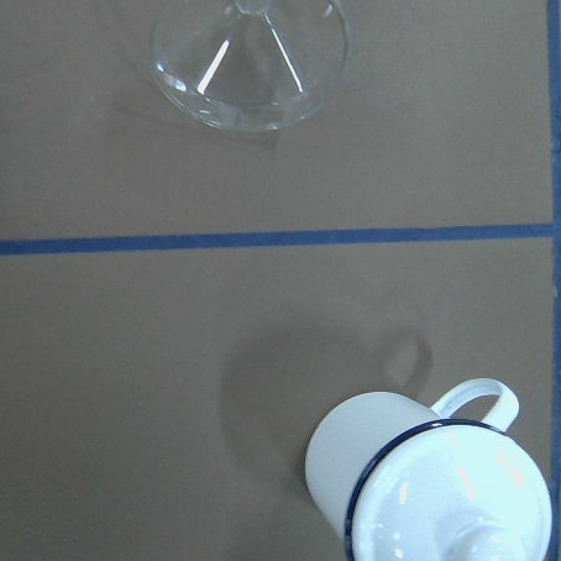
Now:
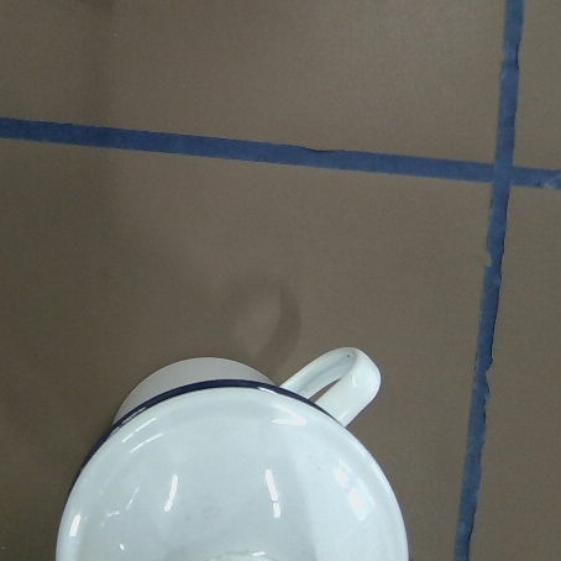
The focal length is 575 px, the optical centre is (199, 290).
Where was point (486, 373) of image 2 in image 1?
[560, 373]
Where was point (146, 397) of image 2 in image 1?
[339, 425]
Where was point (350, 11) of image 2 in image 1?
[442, 125]
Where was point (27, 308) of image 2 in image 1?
[237, 370]
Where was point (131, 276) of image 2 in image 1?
[308, 337]
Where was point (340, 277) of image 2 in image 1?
[454, 318]
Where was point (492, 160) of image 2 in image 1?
[551, 220]
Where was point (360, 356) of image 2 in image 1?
[501, 385]
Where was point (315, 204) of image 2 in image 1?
[432, 268]
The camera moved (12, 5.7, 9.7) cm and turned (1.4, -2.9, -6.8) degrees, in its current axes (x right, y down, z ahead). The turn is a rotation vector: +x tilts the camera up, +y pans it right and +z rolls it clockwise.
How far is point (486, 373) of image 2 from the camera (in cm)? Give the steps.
In image 1: (560, 373)
Lens distortion: small
With the camera's turn undone = (560, 373) rotated by (-1.4, 2.9, 6.8) degrees = (590, 436)
Disparity in x = 590 - 486 = 104 px
Pixels from centre = 590 - 199 = 391 px
Depth = (focal length * move right - pixels from centre * move ahead) / disparity = (575 * 12 - 391 * 9.7) / 104 = (6900 - 3792.7) / 104 = 3107.3 / 104 = 29.9 cm
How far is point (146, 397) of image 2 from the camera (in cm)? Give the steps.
In image 1: (339, 425)
Lens distortion: small
With the camera's turn undone = (339, 425) rotated by (-1.4, 2.9, 6.8) degrees = (353, 459)
Disparity in x = 353 - 146 = 207 px
Pixels from centre = 353 - 199 = 154 px
Depth = (focal length * move right - pixels from centre * move ahead) / disparity = (575 * 12 - 154 * 9.7) / 207 = (6900 - 1493.8) / 207 = 5406.2 / 207 = 26.1 cm
